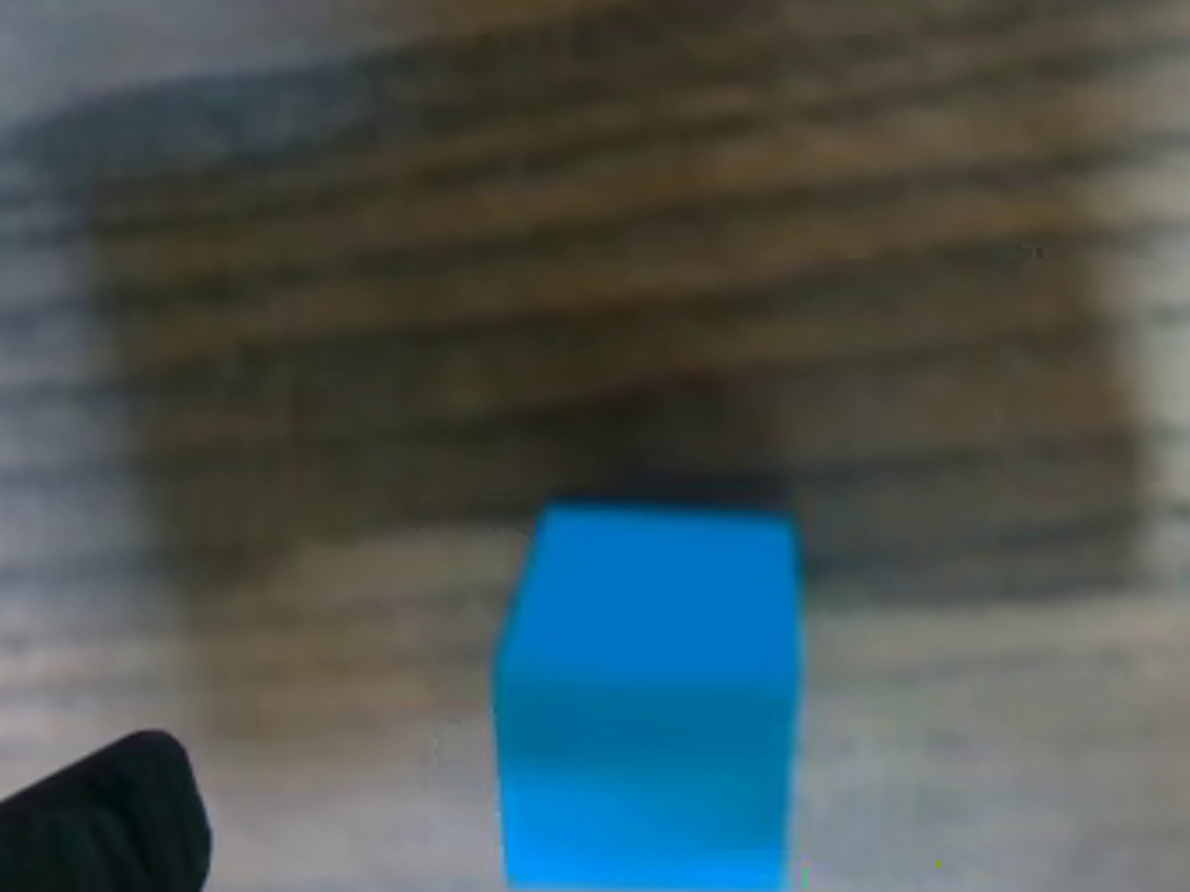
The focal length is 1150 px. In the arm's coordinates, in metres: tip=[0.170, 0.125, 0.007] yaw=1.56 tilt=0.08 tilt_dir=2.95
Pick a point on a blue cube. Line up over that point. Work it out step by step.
Blue cube: pixel (645, 666)
Going straight down, the gripper lands at: (758, 803)
Error right in the image: about -0.010 m
Error up in the image: about 0.012 m
Image right, in the arm's axes = (cos(yaw), sin(yaw)) = (cos(1.56), sin(1.56)) = (0.011, 1.000)
Image up, in the arm's axes = (-sin(yaw), cos(yaw)) = (-1.000, 0.011)
Move = error right * image right + error up * image up = -0.010 * (0.011, 1.000) + 0.012 * (-1.000, 0.011) = (-0.012, -0.010) m
New position = tip + move = (0.170, 0.125) + (-0.012, -0.010) = (0.158, 0.115) m
Distance to move = sqrt((-0.012)^2 + (-0.010)^2) = 0.016 m
Lined up before the move (within 0.02 m)? 0.016 < 0.02, so yes
